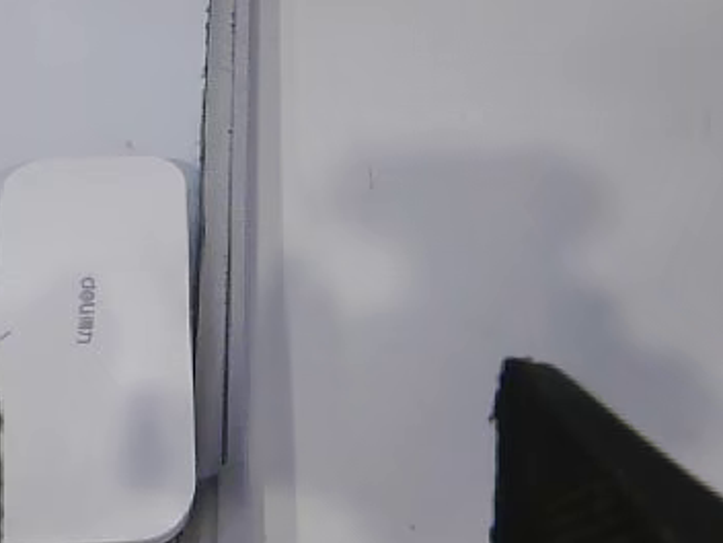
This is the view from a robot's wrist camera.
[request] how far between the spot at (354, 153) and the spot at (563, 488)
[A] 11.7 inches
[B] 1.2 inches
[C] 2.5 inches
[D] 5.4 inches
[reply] A
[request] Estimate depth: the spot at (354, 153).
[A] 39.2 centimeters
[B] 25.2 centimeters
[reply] A
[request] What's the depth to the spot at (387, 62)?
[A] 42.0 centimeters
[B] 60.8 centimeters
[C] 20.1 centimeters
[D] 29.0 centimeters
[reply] A
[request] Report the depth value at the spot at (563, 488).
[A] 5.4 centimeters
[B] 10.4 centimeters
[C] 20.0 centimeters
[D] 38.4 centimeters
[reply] B
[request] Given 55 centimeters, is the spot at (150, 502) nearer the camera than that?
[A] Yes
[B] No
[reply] A
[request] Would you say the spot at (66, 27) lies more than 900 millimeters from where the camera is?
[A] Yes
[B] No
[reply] B
